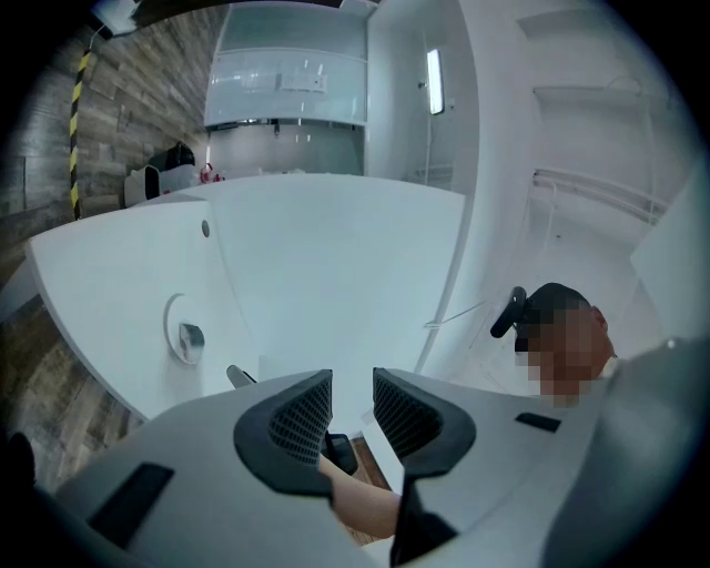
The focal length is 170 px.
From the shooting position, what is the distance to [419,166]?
2313 mm

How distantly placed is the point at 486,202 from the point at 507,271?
3.865ft

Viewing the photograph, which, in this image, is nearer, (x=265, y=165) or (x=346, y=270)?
(x=346, y=270)

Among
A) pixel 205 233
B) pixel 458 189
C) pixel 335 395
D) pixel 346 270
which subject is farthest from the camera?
pixel 335 395

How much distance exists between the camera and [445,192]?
906 millimetres

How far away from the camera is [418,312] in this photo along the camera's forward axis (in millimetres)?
1310

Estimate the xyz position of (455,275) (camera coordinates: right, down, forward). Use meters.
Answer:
(0.809, -0.071, 1.247)

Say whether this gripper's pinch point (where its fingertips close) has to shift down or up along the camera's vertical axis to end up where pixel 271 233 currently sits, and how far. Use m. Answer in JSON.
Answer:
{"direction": "up", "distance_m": 0.267}

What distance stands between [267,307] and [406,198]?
0.921m

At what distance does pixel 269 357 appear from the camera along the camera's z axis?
2.963ft

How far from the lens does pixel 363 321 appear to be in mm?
1082

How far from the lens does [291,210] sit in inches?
24.91

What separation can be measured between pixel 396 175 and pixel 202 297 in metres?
3.196

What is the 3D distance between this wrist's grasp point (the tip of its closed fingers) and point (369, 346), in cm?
121.2

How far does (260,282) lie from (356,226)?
1.720 ft

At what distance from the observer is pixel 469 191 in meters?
0.974

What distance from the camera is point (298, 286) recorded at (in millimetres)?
795

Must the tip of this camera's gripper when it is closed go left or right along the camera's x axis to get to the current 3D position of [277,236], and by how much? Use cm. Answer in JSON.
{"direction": "left", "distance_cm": 34.1}

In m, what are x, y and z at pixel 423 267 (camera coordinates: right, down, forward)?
(0.461, -0.113, 1.102)

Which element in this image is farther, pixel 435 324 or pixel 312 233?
pixel 435 324

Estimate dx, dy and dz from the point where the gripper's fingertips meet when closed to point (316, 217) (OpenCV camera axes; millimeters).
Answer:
(-181, -344, 581)

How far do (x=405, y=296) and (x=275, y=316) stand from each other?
0.844m

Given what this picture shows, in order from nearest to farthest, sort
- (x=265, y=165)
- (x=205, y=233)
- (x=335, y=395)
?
(x=205, y=233) → (x=335, y=395) → (x=265, y=165)

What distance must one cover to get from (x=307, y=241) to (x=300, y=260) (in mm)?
94

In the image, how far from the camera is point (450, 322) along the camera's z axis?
154.5 centimetres

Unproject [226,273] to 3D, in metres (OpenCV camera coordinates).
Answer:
(-0.561, -0.047, 0.618)
